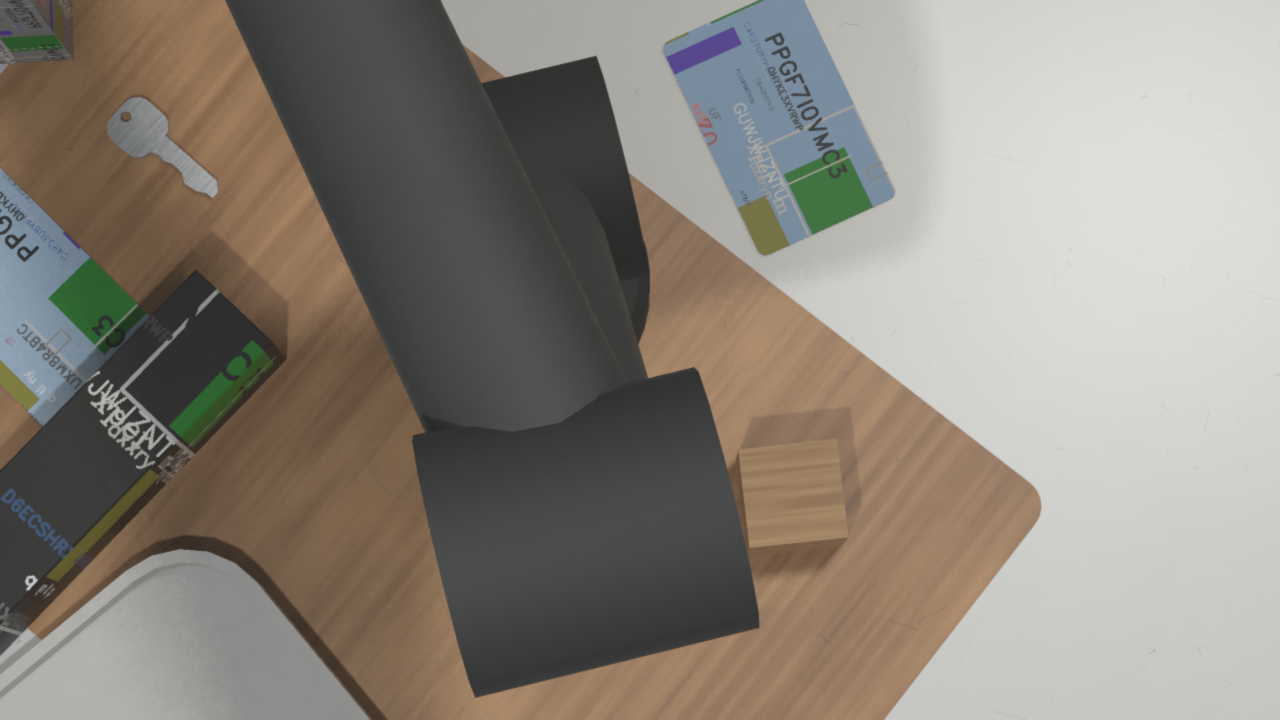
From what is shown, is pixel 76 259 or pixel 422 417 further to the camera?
pixel 76 259

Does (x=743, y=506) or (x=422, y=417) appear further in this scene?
(x=743, y=506)

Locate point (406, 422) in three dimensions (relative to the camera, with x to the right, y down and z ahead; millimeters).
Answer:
(-83, 22, 1105)

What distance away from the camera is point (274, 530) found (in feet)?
3.607

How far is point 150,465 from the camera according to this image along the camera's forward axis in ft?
3.480

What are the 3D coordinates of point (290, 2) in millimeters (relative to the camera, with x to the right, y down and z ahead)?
(-92, -94, 825)

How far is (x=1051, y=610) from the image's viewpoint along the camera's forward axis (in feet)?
3.594

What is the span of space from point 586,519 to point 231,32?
418 millimetres

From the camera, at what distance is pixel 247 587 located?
1081 millimetres

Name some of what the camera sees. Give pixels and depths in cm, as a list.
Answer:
- card [778, 122]: 112.1 cm

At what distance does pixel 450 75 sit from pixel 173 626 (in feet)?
1.109

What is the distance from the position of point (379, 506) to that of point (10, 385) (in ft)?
0.452

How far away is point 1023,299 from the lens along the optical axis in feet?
3.648

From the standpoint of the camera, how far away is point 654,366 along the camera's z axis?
110.8cm

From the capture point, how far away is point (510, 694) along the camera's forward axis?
109.1 centimetres

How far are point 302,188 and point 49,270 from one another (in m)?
0.094

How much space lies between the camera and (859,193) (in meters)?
1.117

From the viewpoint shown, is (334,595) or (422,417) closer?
(422,417)
